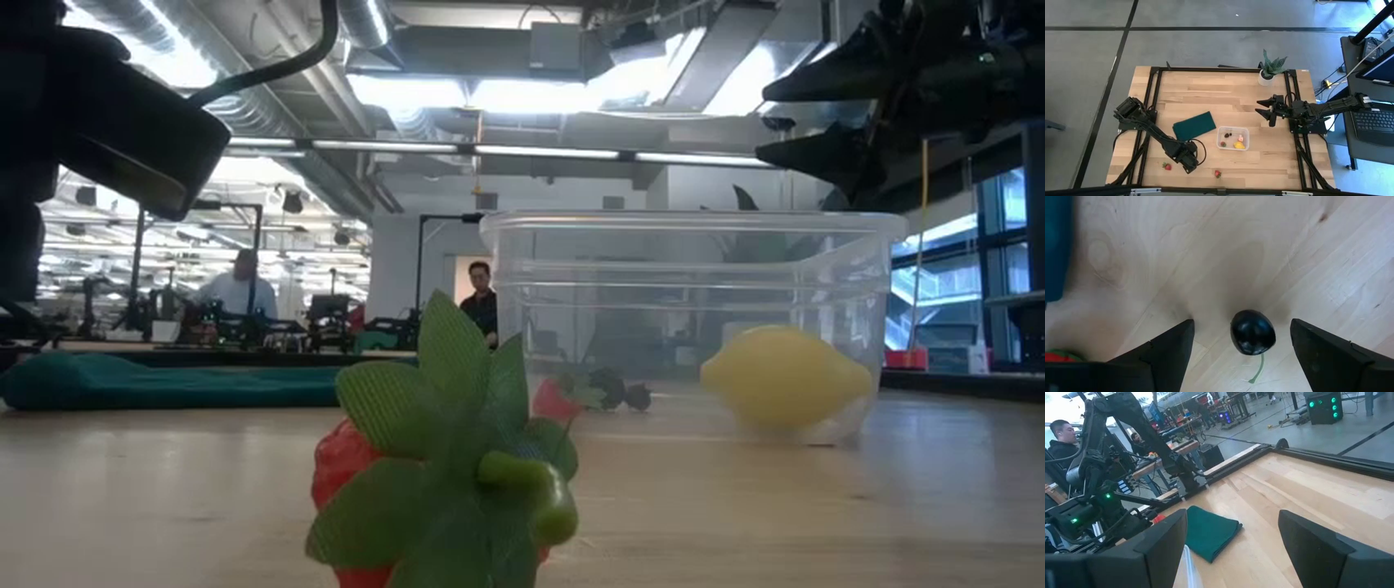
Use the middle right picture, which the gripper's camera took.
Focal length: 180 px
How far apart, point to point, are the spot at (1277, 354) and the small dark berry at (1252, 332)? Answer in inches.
Looks like 1.6in.

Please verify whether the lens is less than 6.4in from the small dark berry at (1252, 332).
Yes

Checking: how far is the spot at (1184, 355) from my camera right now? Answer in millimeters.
Its depth is about 102mm.

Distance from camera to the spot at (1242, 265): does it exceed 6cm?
Yes

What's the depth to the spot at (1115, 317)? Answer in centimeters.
I'd estimate 10.3cm.

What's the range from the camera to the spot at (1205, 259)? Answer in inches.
About 3.8in.

